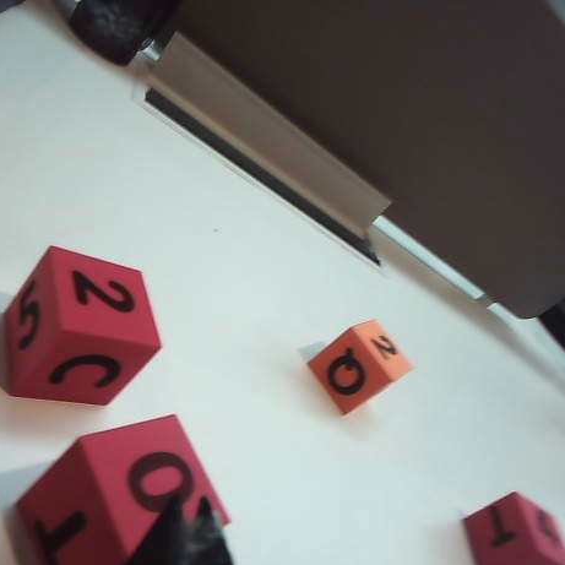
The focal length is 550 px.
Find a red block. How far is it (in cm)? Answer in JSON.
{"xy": [80, 324], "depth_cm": 23.7}
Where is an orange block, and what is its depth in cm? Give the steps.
Position in the image: (360, 362)
Opposite edges: (325, 387), (391, 340)
Apparent size = √((391 - 325)² + (387 - 340)²) = 81 px
Physical size ≈ 6.6 cm
Distance = focal length · physical size / apparent size = 550 · 6.6 / 81 = 44.8 cm
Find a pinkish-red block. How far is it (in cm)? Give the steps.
Position in the image: (519, 548)
Opposite edges: (475, 564), (558, 529)
Apparent size = √((558 - 475)² + (564 - 529)²) = 90 px
Physical size ≈ 6.9 cm
Distance = focal length · physical size / apparent size = 550 · 6.9 / 90 = 42.2 cm
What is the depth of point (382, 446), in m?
0.441
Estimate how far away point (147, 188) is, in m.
0.470
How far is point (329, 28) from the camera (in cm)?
65.8
